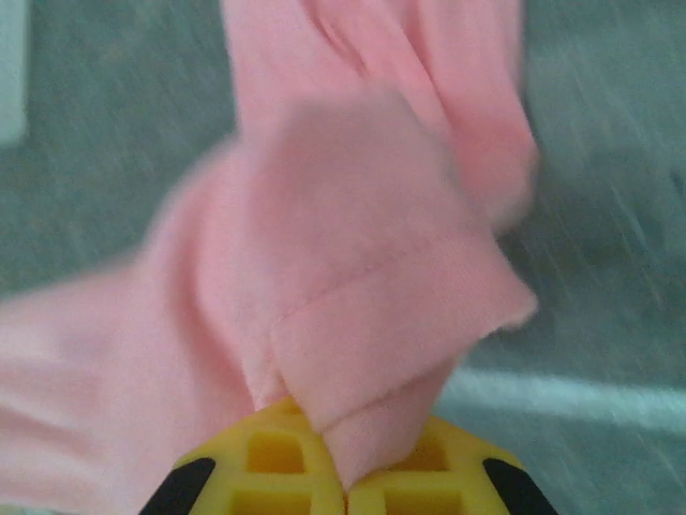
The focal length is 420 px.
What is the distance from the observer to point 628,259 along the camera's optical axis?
0.584 ft

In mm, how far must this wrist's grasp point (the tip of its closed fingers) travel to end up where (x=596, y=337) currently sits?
149

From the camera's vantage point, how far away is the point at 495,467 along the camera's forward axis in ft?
0.202

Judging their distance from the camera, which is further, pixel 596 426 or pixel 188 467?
pixel 596 426

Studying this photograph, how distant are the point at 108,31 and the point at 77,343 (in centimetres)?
24.4

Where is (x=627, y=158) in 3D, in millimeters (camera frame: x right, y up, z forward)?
(116, 40, 172)

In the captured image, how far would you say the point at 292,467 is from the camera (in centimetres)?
7.2

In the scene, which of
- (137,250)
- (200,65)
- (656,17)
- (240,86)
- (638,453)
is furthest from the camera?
(137,250)

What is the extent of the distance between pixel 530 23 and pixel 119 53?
11.95 inches

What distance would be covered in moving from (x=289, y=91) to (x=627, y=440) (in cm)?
24.8

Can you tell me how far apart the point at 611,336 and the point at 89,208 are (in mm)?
422

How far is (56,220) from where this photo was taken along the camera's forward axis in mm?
426

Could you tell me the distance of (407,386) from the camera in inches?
2.56

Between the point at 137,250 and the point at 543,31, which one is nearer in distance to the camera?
the point at 543,31

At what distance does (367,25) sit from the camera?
215mm

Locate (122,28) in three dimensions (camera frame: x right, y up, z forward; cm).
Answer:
(-17.4, 17.4, 32.1)

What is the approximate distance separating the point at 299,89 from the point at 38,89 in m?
0.321

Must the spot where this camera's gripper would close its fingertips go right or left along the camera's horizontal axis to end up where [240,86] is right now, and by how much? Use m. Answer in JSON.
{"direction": "left", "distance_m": 0.068}

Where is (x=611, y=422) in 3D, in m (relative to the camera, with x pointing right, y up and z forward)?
(0.122, -0.078, 0.192)

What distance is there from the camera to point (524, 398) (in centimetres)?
21.1

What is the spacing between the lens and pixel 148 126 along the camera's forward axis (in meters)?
0.326

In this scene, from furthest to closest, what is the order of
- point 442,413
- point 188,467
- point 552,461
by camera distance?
point 442,413 > point 552,461 > point 188,467

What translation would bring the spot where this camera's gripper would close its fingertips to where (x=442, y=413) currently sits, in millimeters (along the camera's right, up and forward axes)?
(53, -55, 144)

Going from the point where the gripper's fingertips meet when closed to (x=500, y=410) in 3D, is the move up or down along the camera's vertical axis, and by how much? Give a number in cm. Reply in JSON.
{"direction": "down", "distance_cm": 4.7}

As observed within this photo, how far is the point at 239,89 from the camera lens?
0.866ft

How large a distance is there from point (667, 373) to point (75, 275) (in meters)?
0.486

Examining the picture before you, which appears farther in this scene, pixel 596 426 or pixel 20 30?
pixel 20 30
